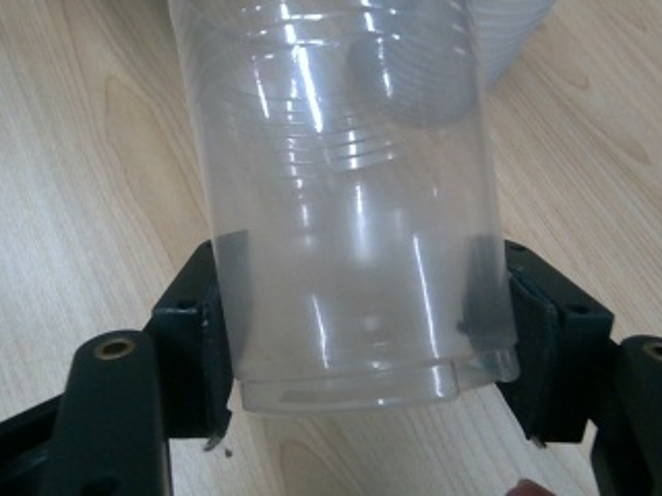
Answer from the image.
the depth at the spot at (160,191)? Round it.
7 in
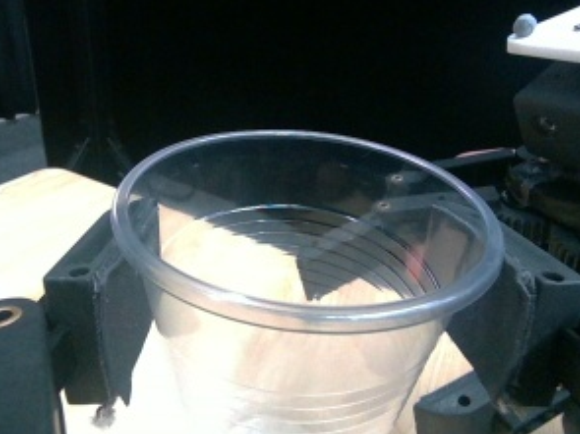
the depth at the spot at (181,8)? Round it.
42 in
